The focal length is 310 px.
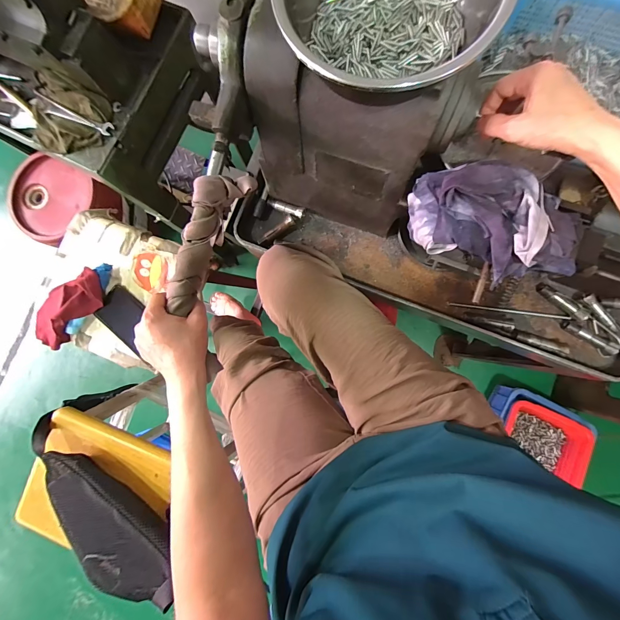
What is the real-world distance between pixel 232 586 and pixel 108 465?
40.6 cm

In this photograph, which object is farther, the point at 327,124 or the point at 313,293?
the point at 313,293

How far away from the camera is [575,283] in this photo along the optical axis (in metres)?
0.523

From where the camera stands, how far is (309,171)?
455mm

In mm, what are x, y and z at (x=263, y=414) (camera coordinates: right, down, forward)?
(-70, 159, 475)

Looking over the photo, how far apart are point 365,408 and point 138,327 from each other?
0.293m

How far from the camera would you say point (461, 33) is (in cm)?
27.5

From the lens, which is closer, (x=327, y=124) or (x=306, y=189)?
(x=327, y=124)

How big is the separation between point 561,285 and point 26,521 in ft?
3.381

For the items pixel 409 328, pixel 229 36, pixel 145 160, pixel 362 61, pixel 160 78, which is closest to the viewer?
pixel 362 61

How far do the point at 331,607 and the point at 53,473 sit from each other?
53.0cm

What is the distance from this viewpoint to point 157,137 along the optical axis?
0.677m

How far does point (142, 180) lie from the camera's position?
0.706 m

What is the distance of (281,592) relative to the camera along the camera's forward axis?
328 mm

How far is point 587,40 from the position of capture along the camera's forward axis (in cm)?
48.6

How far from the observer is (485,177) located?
0.305 meters

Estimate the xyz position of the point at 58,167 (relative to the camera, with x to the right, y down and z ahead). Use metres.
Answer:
(-0.835, -0.473, 1.039)

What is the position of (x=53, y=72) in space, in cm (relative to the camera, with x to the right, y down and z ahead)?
(-47.3, -43.8, 57.8)

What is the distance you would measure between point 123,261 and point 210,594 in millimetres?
557

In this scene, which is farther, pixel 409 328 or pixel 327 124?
pixel 409 328

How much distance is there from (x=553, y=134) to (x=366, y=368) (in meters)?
0.295

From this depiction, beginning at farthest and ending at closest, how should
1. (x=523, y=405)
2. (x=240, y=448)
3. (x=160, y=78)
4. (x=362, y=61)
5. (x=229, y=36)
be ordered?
(x=523, y=405) > (x=160, y=78) > (x=240, y=448) > (x=229, y=36) > (x=362, y=61)

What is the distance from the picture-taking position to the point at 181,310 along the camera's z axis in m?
0.367
